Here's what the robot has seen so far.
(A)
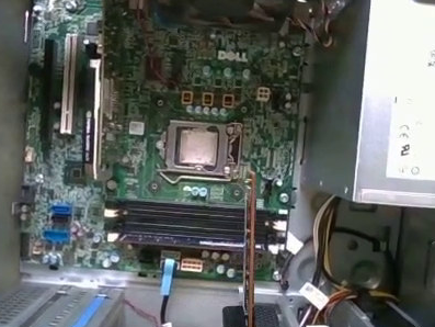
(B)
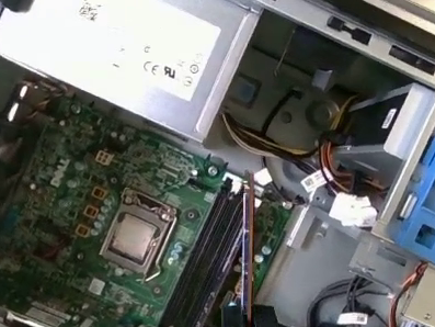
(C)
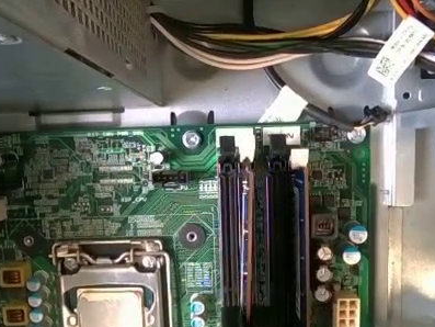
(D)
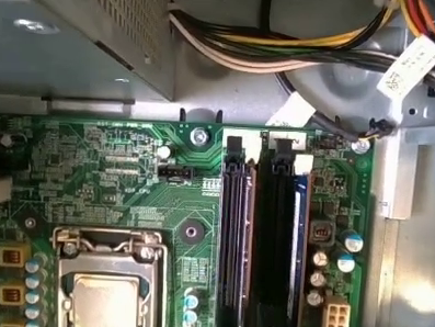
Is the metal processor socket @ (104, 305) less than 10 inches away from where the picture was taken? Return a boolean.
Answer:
True
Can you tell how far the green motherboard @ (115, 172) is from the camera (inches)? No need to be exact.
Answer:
Roughly 8 inches
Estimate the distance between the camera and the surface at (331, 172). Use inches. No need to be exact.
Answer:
Roughly 8 inches
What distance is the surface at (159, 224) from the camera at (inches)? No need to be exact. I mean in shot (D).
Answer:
Roughly 8 inches
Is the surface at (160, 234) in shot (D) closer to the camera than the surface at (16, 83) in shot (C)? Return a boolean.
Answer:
False
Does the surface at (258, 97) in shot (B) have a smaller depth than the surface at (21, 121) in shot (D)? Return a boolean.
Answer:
False
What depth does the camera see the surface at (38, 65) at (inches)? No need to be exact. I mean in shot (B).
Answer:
Roughly 9 inches
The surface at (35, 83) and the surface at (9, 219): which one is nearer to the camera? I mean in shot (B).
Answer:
The surface at (35, 83)
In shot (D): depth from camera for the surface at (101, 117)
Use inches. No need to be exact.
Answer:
Roughly 8 inches
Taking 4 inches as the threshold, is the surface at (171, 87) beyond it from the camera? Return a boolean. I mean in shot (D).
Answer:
True
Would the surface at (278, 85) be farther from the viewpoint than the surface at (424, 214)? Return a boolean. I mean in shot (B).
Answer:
True
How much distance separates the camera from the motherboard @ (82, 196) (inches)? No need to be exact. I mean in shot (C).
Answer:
Roughly 8 inches
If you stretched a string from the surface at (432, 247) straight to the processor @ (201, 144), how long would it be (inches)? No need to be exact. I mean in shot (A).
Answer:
Roughly 8 inches
